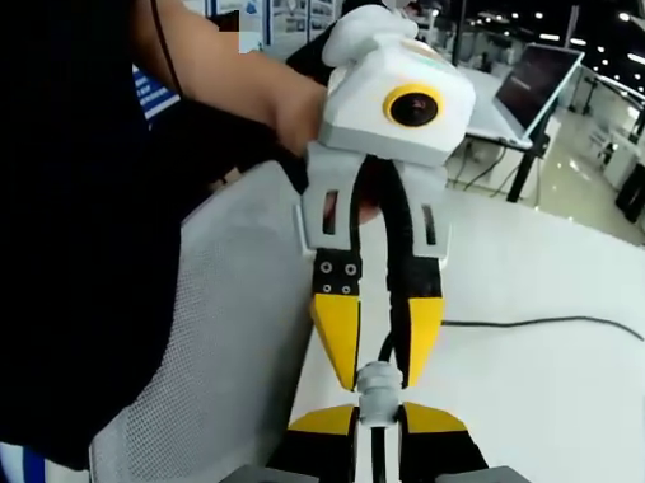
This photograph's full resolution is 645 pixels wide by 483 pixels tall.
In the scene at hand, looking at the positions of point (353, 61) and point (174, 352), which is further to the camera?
point (174, 352)

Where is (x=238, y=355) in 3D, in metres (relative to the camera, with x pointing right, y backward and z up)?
(-0.095, -0.264, -0.119)

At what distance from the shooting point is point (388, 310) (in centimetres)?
32.8

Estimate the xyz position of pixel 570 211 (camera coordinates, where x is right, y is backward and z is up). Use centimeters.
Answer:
(225.6, -170.9, 38.1)

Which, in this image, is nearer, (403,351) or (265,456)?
(403,351)

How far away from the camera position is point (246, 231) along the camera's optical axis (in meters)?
0.297

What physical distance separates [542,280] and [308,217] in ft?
1.397

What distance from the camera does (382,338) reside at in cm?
30.2

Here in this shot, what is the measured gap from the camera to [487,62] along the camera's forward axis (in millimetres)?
3526

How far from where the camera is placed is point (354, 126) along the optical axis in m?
0.125

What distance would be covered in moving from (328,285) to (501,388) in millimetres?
278

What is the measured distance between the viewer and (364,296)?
1.137 ft

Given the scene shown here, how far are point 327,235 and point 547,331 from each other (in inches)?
14.56

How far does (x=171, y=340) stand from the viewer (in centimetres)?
21.0

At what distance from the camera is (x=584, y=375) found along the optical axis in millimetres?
207

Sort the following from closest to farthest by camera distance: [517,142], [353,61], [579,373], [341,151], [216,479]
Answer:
[353,61]
[341,151]
[216,479]
[579,373]
[517,142]

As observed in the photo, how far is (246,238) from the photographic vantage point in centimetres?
29.7

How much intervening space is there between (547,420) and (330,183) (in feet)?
1.188

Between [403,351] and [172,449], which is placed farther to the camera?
[172,449]

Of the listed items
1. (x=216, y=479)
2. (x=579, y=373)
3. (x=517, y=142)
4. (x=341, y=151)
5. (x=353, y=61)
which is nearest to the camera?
(x=353, y=61)

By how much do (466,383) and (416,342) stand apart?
0.207 m

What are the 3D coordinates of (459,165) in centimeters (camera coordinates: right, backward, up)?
(115.7, -206.5, 69.6)

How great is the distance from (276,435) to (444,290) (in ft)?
0.961
